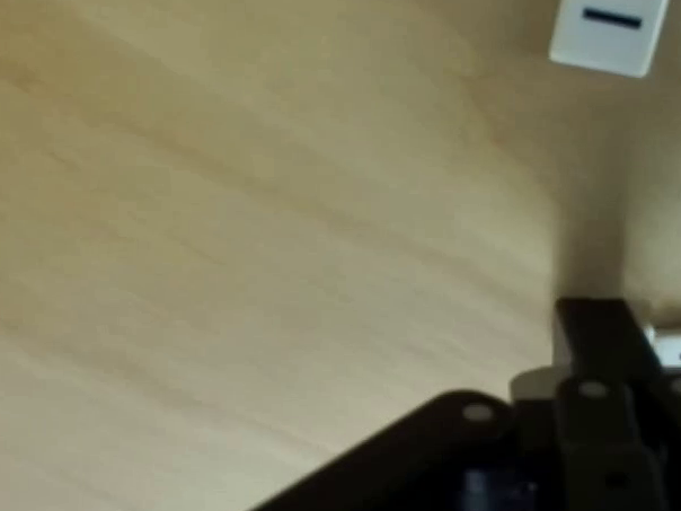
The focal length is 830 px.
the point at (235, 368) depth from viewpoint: 18.2 cm
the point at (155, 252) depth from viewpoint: 17.5 cm
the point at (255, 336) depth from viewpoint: 17.9 cm
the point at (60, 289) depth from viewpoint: 18.0 cm
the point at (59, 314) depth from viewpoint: 18.2 cm
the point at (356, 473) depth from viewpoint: 10.6 cm
